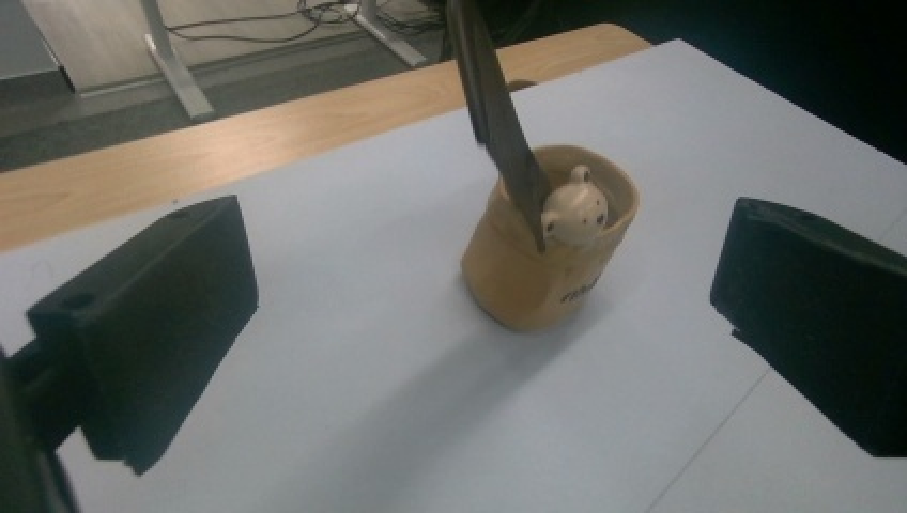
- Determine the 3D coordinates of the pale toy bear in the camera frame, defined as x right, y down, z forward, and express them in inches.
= (2.0, -0.7, 7.7)
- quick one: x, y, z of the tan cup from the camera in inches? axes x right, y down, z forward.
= (1.6, 0.6, 9.4)
